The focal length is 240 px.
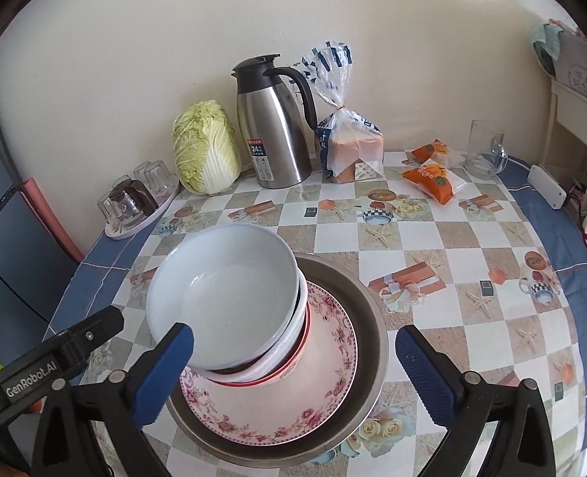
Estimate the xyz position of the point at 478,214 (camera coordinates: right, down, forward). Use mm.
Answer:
(332, -49, 342)

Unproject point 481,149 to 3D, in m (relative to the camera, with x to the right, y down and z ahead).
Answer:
(0.409, -0.202, 0.386)

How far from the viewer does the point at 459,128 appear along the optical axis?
1.519 ft

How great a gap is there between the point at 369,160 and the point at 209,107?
33.8 centimetres

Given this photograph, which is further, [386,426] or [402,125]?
[402,125]

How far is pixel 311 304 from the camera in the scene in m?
0.26

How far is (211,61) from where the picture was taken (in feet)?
1.47

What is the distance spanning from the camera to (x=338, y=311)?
0.23 m

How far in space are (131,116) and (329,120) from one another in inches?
23.72

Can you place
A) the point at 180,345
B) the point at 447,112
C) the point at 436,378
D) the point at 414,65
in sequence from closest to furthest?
the point at 436,378 → the point at 180,345 → the point at 414,65 → the point at 447,112

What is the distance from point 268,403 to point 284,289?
131 mm

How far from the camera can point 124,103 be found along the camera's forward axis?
0.52 m

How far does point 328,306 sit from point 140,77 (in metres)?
0.73

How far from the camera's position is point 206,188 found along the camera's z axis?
51.3 cm

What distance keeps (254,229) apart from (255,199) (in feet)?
1.06

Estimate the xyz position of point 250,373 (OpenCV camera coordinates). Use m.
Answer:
(-0.026, 0.082, 0.130)

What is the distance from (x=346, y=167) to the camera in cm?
43.6

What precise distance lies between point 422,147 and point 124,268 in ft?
2.34

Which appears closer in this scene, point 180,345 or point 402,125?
point 180,345

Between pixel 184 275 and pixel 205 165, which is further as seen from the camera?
pixel 205 165

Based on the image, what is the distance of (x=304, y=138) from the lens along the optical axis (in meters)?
0.49

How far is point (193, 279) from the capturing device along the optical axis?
189mm

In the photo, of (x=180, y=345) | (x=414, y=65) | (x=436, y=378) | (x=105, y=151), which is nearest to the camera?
(x=436, y=378)
